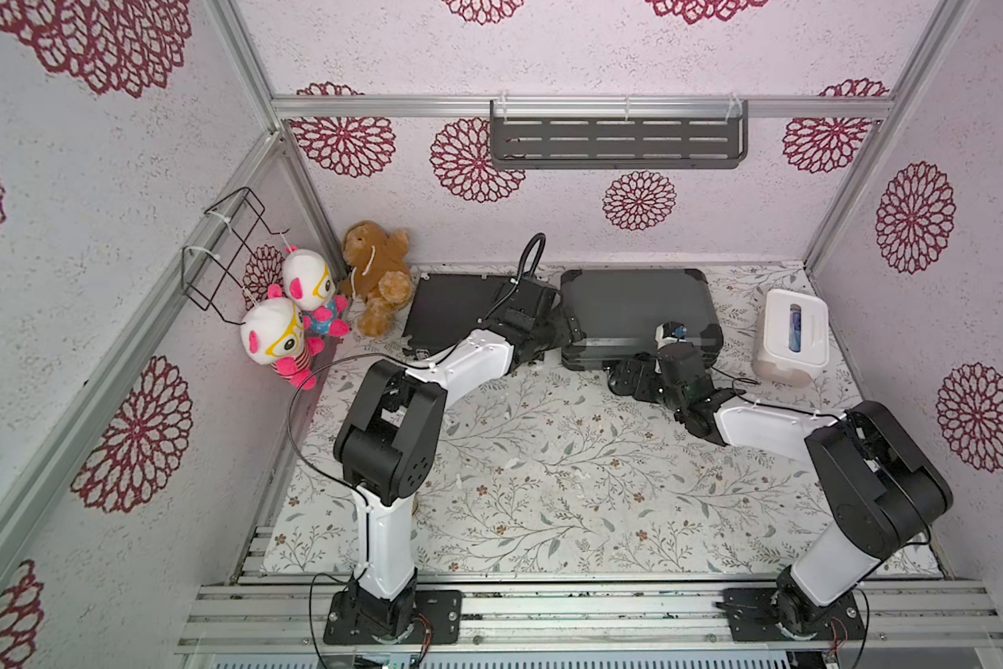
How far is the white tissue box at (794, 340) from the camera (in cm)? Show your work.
True size: about 20.9 cm
Edge pixels: (786, 387), (802, 294)
Apparent size = sqrt((802 - 786)^2 + (387 - 294)^2) = 94 px
Focal length: about 500 px
Depth = focal length * true size / apparent size = 500 * 20.9 / 94 = 111.2 cm
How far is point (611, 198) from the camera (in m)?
1.146
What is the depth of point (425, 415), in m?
0.517
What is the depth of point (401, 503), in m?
0.555
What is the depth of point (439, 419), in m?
0.533
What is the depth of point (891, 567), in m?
0.806
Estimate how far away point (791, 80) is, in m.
0.927
